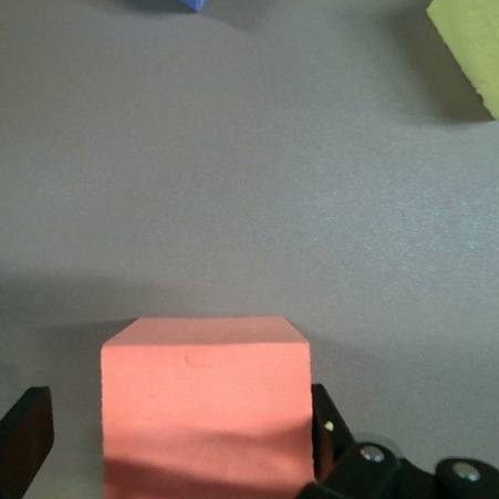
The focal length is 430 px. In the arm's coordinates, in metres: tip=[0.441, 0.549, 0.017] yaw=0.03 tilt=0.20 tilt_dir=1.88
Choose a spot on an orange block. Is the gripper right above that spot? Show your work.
Orange block: pixel (207, 396)
Going straight down, the gripper lands at: (178, 391)
Offset right in the image ≈ 0.013 m
Offset up in the image ≈ 0.010 m
Image right, in the arm's axes = (cos(yaw), sin(yaw)) = (cos(0.03), sin(0.03)) = (1.000, 0.030)
Image up, in the arm's axes = (-sin(yaw), cos(yaw)) = (-0.030, 1.000)
Move = offset right × image right + offset up × image up = 0.013 × (1.000, 0.030) + 0.010 × (-0.030, 1.000) = (0.013, 0.010) m
Target = tip + move = (0.441, 0.549) + (0.013, 0.010) = (0.454, 0.559) m
Distance to move = √(0.013² + 0.010²) = 0.016 m
Lined up (within 0.02 m)? 0.016 < 0.02, so yes
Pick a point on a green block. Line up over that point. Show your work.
Green block: pixel (495, 14)
Going straight down, the gripper lands at: (178, 391)
Offset right in the image ≈ 0.121 m
Offset up in the image ≈ 0.138 m
Image right, in the arm's axes = (cos(yaw), sin(yaw)) = (cos(0.03), sin(0.03)) = (1.000, 0.030)
Image up, in the arm's axes = (-sin(yaw), cos(yaw)) = (-0.030, 1.000)
Move = offset right × image right + offset up × image up = 0.121 × (1.000, 0.030) + 0.138 × (-0.030, 1.000) = (0.117, 0.142) m
Target = tip + move = (0.441, 0.549) + (0.117, 0.142) = (0.558, 0.691) m
Distance to move = √(0.117² + 0.142²) = 0.184 m
Lined up before moving (within 0.02 m)? 0.184 ≥ 0.02, so no
